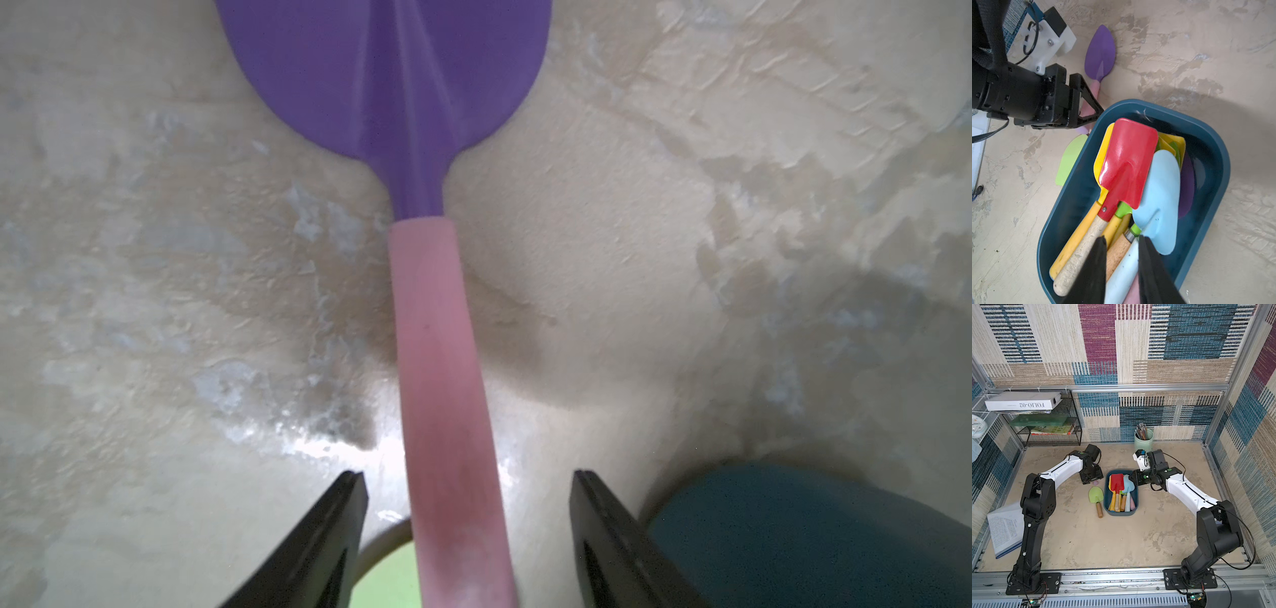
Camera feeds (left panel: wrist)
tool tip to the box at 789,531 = 3 in
